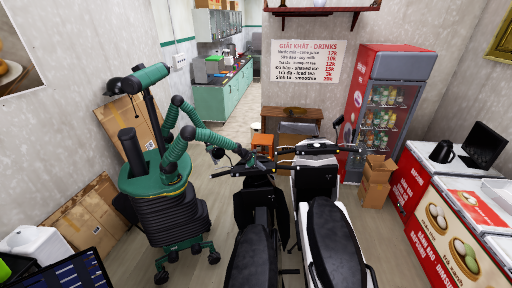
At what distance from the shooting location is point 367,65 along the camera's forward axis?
219.6 cm

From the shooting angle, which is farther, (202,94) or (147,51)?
(202,94)

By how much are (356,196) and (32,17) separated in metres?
3.515

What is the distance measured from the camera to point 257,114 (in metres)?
4.959

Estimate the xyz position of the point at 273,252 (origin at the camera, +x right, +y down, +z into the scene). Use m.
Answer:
(0.107, 0.663, 1.289)

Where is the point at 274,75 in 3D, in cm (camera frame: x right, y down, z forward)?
(25.2, -93.2, 286.9)

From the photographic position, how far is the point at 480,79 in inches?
85.87

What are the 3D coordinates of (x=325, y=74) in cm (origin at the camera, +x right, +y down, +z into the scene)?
(91.0, -91.0, 276.2)

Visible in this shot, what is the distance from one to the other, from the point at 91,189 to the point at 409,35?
3.786 metres

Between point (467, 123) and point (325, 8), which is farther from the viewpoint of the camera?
point (467, 123)

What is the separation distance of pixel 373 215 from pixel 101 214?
2.914 meters

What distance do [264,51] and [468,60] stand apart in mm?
2305

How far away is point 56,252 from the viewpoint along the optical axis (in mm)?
1494

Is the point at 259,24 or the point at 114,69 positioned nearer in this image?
the point at 114,69

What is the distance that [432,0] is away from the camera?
2.232m

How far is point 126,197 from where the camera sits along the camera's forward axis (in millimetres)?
2117

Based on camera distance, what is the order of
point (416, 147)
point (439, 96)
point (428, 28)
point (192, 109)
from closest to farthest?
point (192, 109), point (416, 147), point (428, 28), point (439, 96)

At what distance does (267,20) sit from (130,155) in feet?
7.204

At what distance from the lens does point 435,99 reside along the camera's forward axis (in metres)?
2.726

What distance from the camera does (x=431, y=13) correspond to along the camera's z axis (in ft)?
7.506

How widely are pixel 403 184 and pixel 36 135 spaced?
3398 mm

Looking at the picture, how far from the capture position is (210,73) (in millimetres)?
3960

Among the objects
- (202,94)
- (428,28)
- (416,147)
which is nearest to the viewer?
(416,147)
